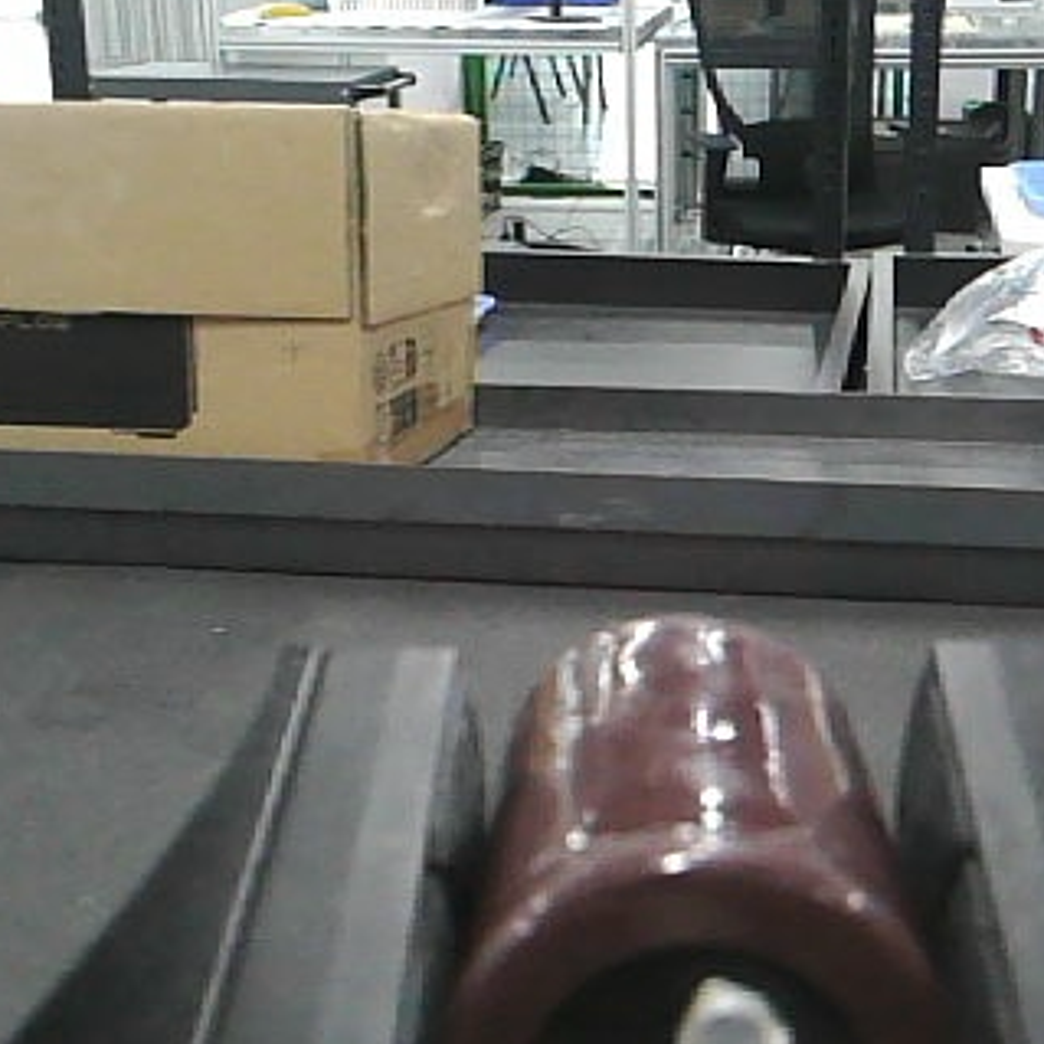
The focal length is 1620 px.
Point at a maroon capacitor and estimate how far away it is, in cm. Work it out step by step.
Position in the image: (685, 836)
Opposite edges: (486, 888), (898, 888)
Apparent span = 898 - 486 = 412 px
Actual span ≈ 2.2 cm
Depth = focal length · actual span / apparent span = 1620 · 2.2 / 412 = 8.7 cm
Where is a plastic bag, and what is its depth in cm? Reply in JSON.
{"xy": [1035, 312], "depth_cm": 158.8}
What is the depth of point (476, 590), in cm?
97.6
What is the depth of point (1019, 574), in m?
0.94
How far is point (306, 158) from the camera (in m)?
0.96
